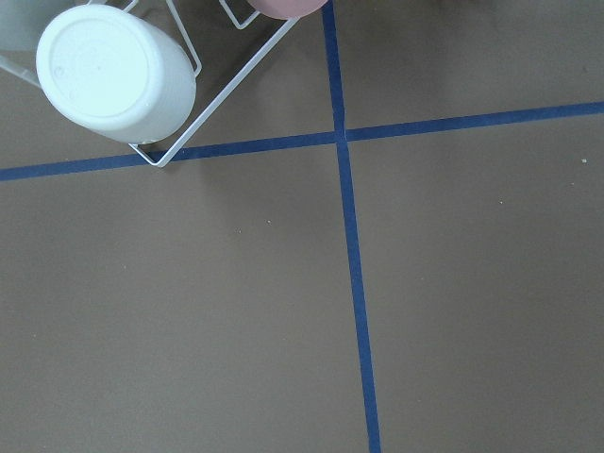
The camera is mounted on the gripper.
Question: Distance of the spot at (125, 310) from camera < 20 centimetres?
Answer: Nope.

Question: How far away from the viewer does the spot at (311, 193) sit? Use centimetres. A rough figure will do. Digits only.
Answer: 36

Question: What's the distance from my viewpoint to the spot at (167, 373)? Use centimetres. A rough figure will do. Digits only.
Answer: 37

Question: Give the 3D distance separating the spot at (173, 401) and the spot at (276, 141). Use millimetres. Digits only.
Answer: 235

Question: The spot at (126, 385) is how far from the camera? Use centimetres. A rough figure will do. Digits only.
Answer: 37

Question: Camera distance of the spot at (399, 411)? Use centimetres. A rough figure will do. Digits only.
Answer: 37

